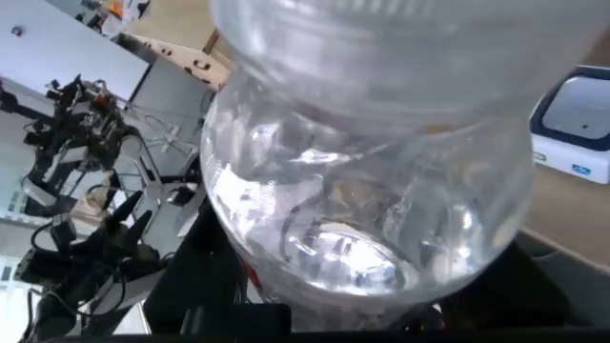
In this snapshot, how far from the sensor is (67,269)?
0.569 m

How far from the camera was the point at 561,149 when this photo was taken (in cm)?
35.3

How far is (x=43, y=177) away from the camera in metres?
1.596

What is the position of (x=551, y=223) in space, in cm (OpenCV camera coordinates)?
(31.0, 6.7, 38.0)

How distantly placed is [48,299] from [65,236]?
119 millimetres

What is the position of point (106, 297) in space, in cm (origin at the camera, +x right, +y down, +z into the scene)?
(-39.2, 25.7, 61.5)

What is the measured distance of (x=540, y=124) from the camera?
37.3 centimetres

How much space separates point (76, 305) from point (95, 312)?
39mm

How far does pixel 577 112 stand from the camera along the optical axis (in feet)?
1.147

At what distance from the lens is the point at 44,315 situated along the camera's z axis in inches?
22.37

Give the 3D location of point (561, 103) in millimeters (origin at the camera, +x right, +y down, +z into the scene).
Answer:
(308, -79, 362)

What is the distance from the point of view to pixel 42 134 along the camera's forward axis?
5.042 ft

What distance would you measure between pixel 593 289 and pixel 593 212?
2.123 feet

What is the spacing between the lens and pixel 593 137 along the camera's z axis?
1.094 ft

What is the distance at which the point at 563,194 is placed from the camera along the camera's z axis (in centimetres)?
38.1
